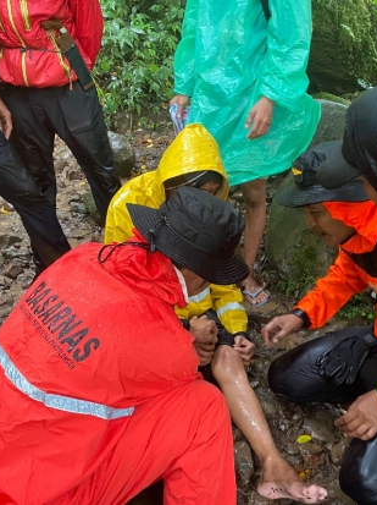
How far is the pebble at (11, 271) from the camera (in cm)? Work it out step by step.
Edge pixels: (2, 270), (23, 270)
Physical span ≈ 17.5 cm
Span in the image = 23 - 2 = 21 px
Focal length ≈ 530 px
Depth = focal length · physical span / span in the image = 530 · 17.5 / 21 = 441.7 cm
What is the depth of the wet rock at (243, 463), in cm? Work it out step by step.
Edge pixels: (241, 441), (245, 485)
Physical span ≈ 23.5 cm
Span in the image = √((245 - 241)² + (485 - 441)²) = 44 px
Depth = focal length · physical span / span in the image = 530 · 23.5 / 44 = 283.1 cm
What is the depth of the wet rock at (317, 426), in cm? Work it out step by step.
Edge pixels: (321, 410), (321, 441)
Physical span ≈ 18.4 cm
Span in the image = 441 - 410 = 31 px
Depth = focal length · physical span / span in the image = 530 · 18.4 / 31 = 314.6 cm
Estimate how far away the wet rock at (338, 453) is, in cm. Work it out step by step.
Edge pixels: (345, 438), (335, 465)
Physical span ≈ 15.6 cm
Span in the image = √((345 - 335)² + (465 - 438)²) = 29 px
Depth = focal length · physical span / span in the image = 530 · 15.6 / 29 = 285.1 cm
